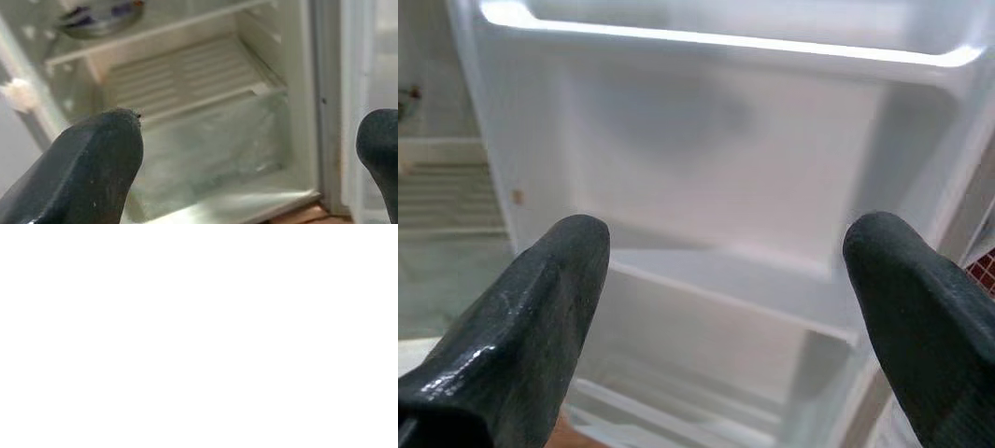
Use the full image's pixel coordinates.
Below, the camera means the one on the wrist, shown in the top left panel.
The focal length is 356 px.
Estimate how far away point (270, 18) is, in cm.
64.6
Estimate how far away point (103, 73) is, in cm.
74.2
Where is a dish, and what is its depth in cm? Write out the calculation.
Pixel: (102, 14)
Endpoints: (61, 33), (145, 1)
Size in the image = √((145 − 61)² + (33 − 1)²) = 90 px
True size ≈ 13.0 cm
Distance = focal length × true size / size in the image = 356 × 13.0 / 90 = 51.4 cm
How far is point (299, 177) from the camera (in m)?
0.736
